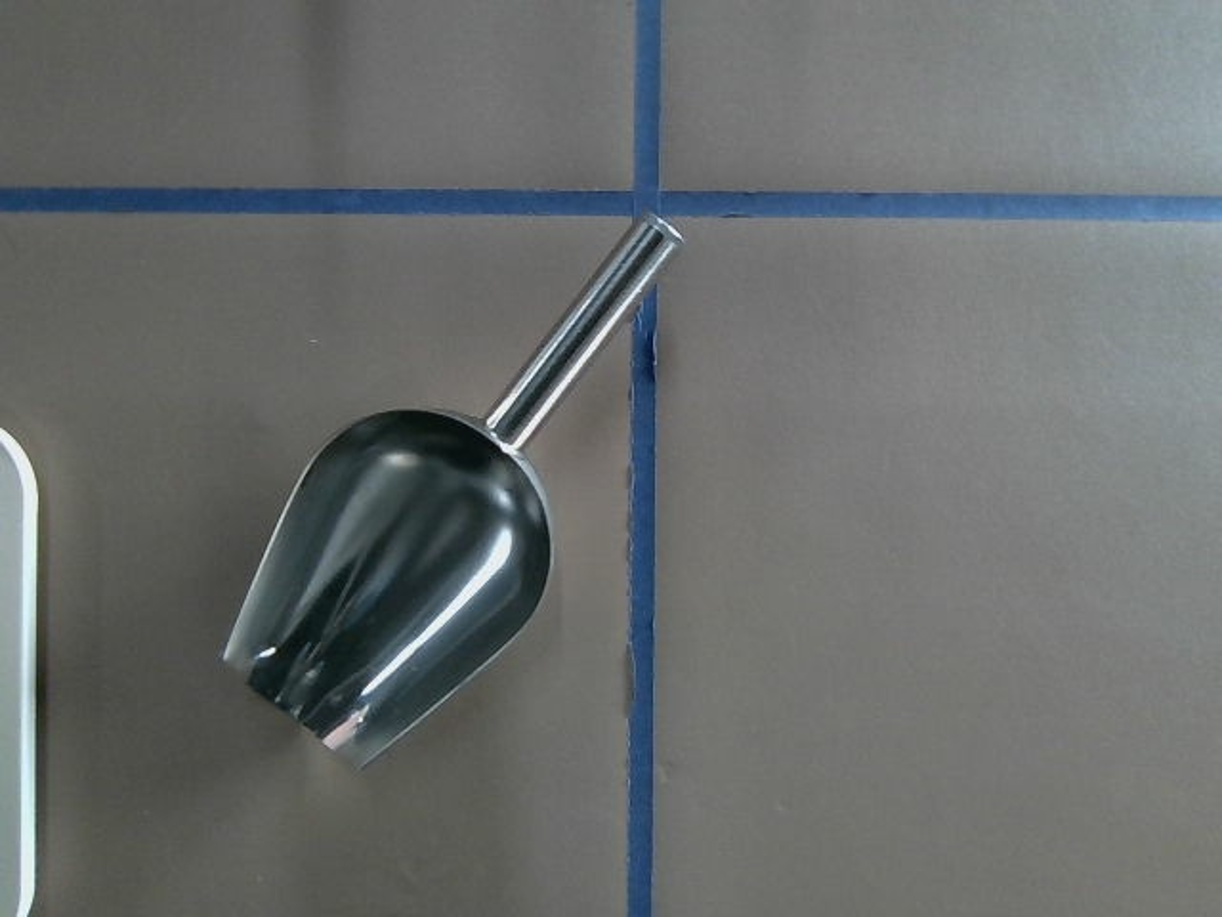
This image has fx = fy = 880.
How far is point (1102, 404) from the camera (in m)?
0.36
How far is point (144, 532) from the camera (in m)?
0.36
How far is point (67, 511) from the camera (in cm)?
35.9
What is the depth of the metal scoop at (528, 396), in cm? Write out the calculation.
True size ≈ 23.3 cm
Edges: (287, 712), (663, 222)
Apparent size = √((663 - 287)² + (712 - 222)²) = 618 px
Distance = focal length · true size / apparent size = 880 · 23.3 / 618 = 33.2 cm
